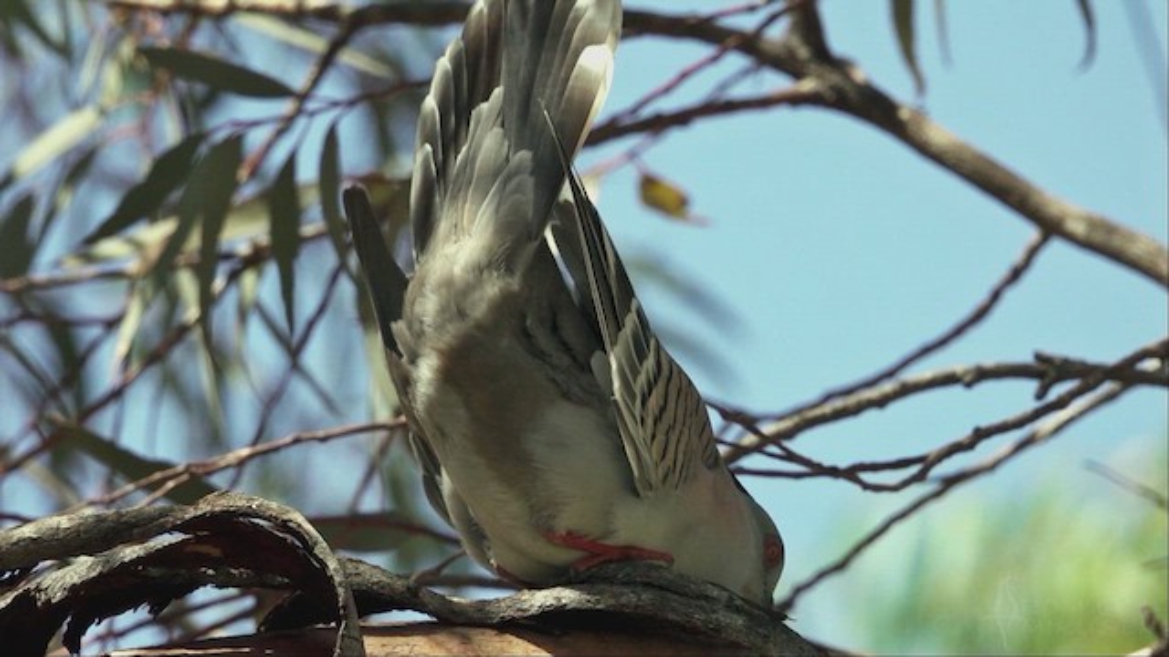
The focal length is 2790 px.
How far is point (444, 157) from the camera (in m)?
1.08
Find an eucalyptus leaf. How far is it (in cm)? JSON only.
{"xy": [285, 232], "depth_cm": 130.7}
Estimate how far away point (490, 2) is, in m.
1.08
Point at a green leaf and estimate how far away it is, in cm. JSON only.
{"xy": [212, 212], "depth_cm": 132.1}
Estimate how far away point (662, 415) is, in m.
1.04
